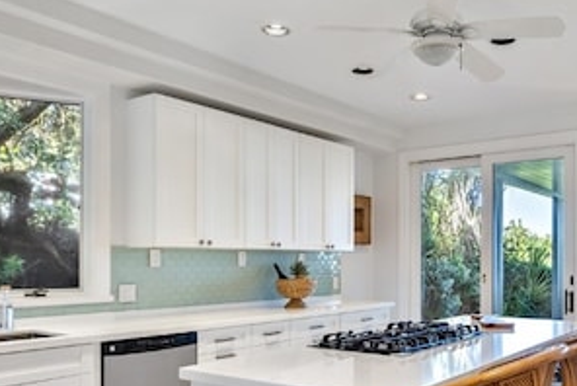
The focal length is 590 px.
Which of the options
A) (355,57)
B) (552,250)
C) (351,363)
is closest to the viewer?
(351,363)

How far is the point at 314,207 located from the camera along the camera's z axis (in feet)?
16.7

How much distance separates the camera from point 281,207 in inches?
188

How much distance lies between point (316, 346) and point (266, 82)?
2517mm

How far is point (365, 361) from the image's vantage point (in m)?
2.06

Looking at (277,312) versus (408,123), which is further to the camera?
(408,123)

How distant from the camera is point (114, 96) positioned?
13.9 feet

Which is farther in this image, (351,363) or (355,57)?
(355,57)

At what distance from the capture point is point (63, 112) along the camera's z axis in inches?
163

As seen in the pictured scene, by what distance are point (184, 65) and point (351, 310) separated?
221 cm

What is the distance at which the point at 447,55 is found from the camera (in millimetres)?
2731

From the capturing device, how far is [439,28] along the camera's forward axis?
2.64m

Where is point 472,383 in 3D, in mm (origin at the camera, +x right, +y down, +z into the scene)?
(456, 472, 1378)

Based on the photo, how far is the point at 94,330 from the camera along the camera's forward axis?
3299mm

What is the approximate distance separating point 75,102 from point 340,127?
7.07 ft

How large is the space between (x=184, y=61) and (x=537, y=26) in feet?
7.40

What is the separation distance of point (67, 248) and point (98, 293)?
34 cm

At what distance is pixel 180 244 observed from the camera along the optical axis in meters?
4.10

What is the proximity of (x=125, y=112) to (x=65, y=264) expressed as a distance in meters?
1.06

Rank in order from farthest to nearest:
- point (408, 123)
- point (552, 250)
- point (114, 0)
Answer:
point (408, 123)
point (552, 250)
point (114, 0)

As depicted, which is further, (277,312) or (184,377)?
(277,312)

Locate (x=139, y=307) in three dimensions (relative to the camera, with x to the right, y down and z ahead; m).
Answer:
(-0.98, 0.79, 4.21)

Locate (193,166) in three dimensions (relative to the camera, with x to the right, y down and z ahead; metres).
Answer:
(-0.60, -0.16, 4.20)
